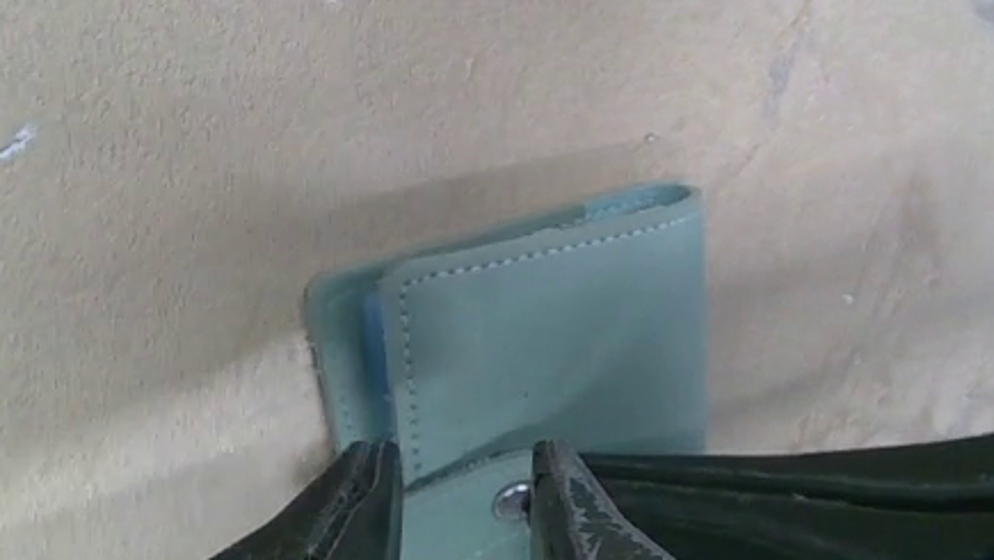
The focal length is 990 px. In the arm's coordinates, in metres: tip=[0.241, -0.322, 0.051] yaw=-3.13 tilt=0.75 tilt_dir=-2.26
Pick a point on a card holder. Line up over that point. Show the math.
Card holder: at (510, 339)
Spot straight below the gripper: (396, 409)
Error right in the picture: about 0.020 m
Error up in the picture: about 0.010 m
Picture right, in the arm's axes = (cos(yaw), sin(yaw)) = (cos(-3.13), sin(-3.13)) = (-1.000, -0.012)
Picture up, in the arm's axes = (-sin(yaw), cos(yaw)) = (0.012, -1.000)
Move = error right * picture right + error up * picture up = 0.020 * (-1.000, -0.012) + 0.010 * (0.012, -1.000) = (-0.020, -0.010) m
Target = tip + move = (0.241, -0.322) + (-0.020, -0.010) = (0.221, -0.332) m
Distance to move = sqrt((-0.020)^2 + (-0.010)^2) = 0.022 m
Lined up to begin with (within 0.02 m)? 0.022 >= 0.02, so no
